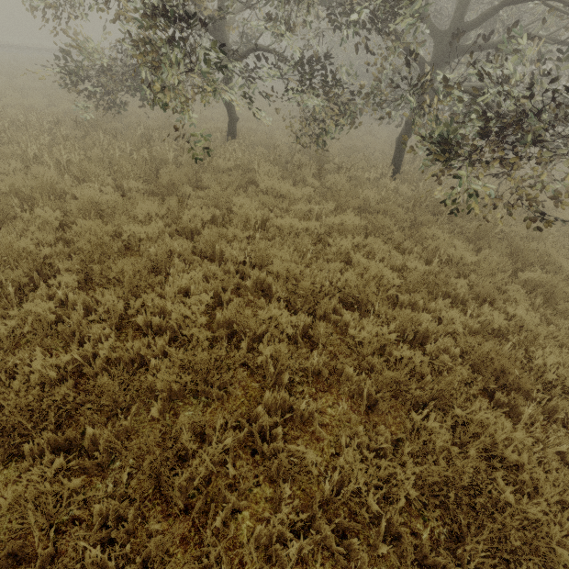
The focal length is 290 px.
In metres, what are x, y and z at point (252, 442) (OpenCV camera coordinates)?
(-0.34, 1.67, 3.10)

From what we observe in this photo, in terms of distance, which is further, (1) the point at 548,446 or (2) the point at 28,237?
(2) the point at 28,237

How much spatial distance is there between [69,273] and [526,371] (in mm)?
6719

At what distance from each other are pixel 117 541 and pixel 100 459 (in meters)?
0.64

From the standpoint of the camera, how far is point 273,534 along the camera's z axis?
236 centimetres

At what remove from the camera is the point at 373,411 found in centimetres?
357

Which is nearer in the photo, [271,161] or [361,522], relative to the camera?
[361,522]

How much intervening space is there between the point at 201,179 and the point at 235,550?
26.0 feet

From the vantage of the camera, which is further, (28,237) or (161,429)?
(28,237)

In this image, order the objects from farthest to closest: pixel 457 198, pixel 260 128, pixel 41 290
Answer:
pixel 260 128
pixel 457 198
pixel 41 290

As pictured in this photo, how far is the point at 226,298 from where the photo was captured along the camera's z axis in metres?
4.46

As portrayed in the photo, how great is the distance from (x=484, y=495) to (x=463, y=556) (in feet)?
1.69

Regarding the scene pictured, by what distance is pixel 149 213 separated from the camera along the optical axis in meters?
6.17

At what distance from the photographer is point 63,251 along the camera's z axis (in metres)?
4.87

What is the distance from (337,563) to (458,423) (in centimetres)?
194

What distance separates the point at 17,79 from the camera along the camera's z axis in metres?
15.0

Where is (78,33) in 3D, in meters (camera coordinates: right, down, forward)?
(-6.45, -7.86, 9.19)

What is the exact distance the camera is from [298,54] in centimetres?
660

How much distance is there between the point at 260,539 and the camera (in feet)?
7.85

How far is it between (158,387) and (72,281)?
2456mm

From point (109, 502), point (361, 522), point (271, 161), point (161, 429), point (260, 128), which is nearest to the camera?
point (109, 502)

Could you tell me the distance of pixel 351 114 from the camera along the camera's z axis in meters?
8.71

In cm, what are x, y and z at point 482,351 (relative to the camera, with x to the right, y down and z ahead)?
(265, 89, 394)
